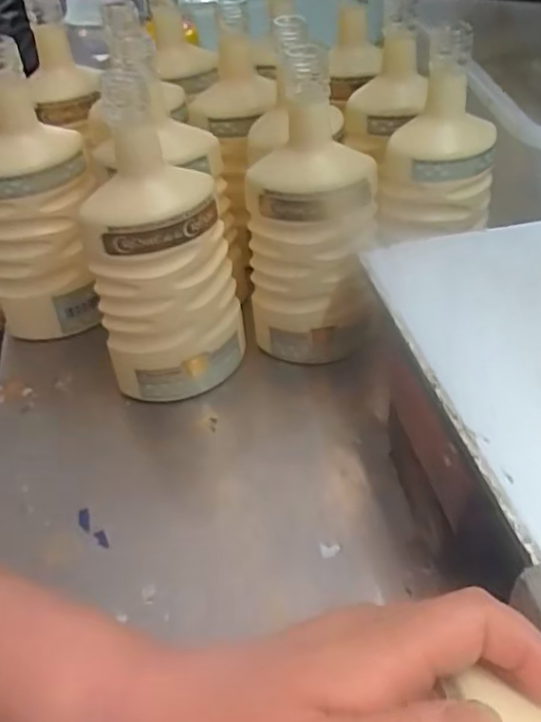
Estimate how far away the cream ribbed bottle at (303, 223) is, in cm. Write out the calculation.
Endpoints: (311, 43), (311, 365)
Real size ≈ 27.1 cm
Size in the image = 365 - 43 = 322 px
Focal length ≈ 640 px
Depth = focal length × real size / size in the image = 640 × 27.1 / 322 = 53.9 cm
